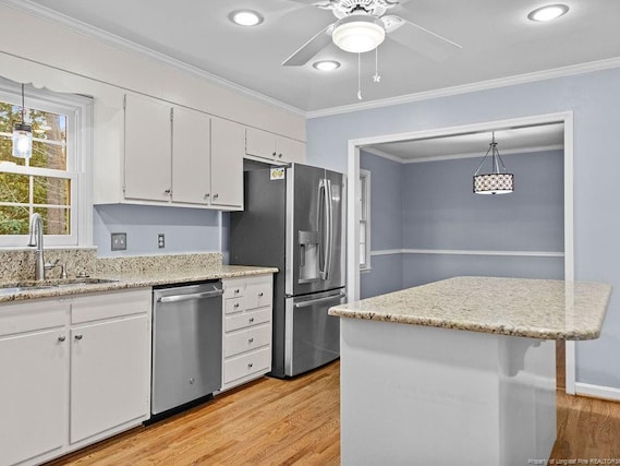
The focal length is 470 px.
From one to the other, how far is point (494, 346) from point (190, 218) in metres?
2.87

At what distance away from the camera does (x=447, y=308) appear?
5.94ft

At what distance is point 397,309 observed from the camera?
179 centimetres

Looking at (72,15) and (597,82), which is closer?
(72,15)

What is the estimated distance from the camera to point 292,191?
3.85 m

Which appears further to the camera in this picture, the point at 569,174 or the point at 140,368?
the point at 569,174

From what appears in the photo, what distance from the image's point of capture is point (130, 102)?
3096mm

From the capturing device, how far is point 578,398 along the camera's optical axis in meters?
3.46

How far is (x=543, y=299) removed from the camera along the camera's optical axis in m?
2.03

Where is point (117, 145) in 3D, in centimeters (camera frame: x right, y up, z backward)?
(-125, 57, -305)

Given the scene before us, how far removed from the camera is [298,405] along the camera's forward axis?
328 cm

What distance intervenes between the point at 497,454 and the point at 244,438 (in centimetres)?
161

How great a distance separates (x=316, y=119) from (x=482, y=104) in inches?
63.4

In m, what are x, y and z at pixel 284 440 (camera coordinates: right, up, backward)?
(-0.14, -1.19, -2.72)

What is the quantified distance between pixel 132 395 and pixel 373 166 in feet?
15.5

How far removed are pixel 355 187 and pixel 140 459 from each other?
3.00 metres

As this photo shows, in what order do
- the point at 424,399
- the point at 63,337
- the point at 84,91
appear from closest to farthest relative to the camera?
the point at 424,399, the point at 63,337, the point at 84,91

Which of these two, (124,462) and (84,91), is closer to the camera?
(124,462)

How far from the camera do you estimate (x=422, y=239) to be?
753 centimetres

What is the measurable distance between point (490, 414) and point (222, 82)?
10.4ft

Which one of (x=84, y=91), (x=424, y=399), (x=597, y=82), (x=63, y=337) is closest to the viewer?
(x=424, y=399)

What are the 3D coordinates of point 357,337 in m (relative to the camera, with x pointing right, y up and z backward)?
(0.18, -0.40, -1.83)

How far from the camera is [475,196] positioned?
23.6 feet
